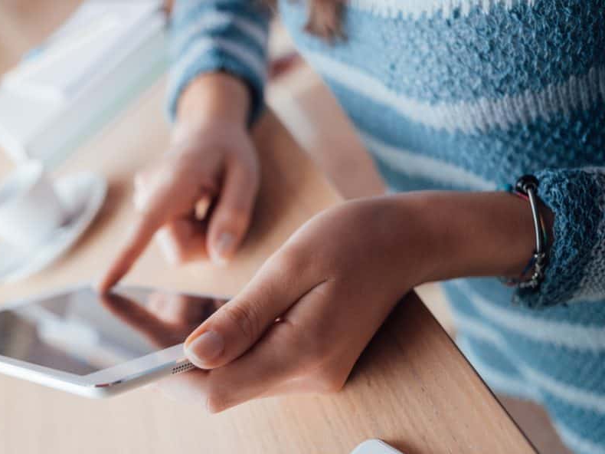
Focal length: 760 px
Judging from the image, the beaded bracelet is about 6 cm long.
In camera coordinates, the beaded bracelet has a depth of 39 cm.
